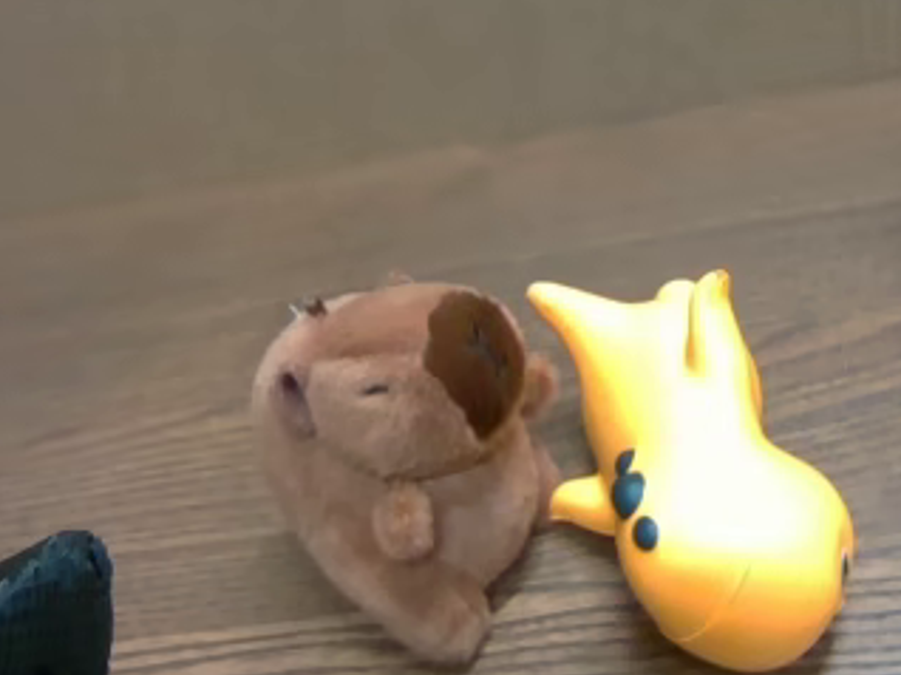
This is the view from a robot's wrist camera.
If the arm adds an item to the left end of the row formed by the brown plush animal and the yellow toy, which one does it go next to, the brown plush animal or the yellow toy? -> the brown plush animal
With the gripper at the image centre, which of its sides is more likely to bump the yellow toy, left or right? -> right
